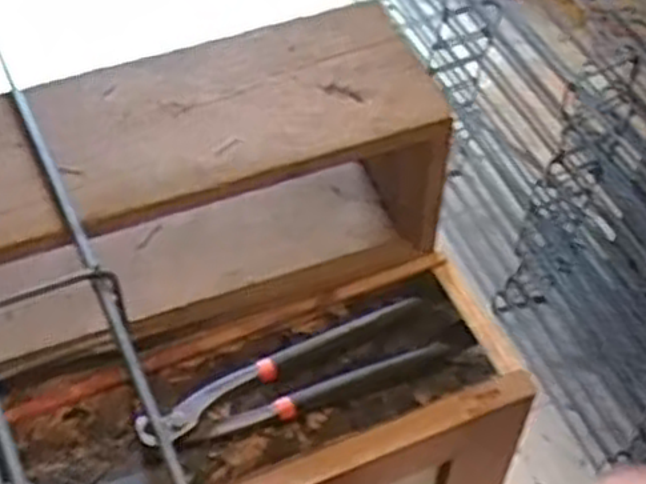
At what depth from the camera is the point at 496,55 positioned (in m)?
1.660

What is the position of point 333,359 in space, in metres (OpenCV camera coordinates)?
(0.008, 0.084, 0.671)

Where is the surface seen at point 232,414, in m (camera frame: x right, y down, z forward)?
(-0.062, 0.117, 0.637)

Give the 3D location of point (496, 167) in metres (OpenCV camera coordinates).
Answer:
(0.339, -0.146, 1.840)

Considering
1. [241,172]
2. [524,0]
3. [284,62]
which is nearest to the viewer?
[241,172]

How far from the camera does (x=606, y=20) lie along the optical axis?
4.812 ft

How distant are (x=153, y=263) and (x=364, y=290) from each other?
0.160 metres

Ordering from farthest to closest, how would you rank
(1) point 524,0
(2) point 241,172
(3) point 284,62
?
(1) point 524,0 → (3) point 284,62 → (2) point 241,172

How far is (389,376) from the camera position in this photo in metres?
0.659

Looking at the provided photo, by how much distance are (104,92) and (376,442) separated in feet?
0.972

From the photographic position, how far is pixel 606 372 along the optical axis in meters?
1.601

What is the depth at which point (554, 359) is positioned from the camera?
5.501 ft

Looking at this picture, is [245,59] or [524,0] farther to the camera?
[524,0]

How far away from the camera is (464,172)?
1.940 m

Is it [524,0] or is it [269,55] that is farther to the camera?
[524,0]

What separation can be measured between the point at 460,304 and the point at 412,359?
68 millimetres

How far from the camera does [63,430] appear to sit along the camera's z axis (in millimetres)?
633

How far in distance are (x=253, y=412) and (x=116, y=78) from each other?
24.5cm

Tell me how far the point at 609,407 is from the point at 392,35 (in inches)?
43.10

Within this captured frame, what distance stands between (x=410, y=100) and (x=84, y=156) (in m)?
0.215

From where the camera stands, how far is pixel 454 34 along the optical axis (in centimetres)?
173.7

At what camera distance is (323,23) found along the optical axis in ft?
2.227

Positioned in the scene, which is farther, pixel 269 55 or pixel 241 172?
pixel 269 55
